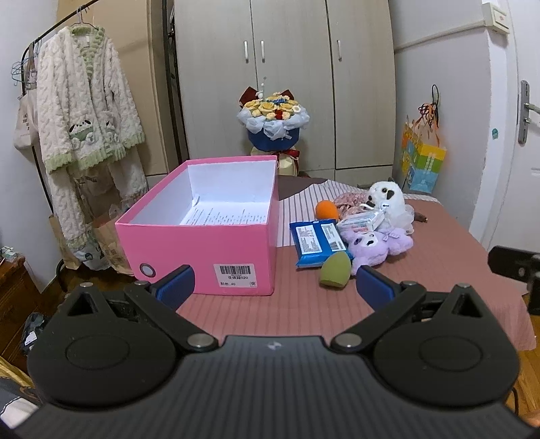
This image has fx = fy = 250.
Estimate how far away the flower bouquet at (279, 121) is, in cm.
90.6
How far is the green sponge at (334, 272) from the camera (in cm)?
32.4
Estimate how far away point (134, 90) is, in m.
1.04
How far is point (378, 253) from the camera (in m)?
0.33
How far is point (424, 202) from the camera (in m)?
0.54
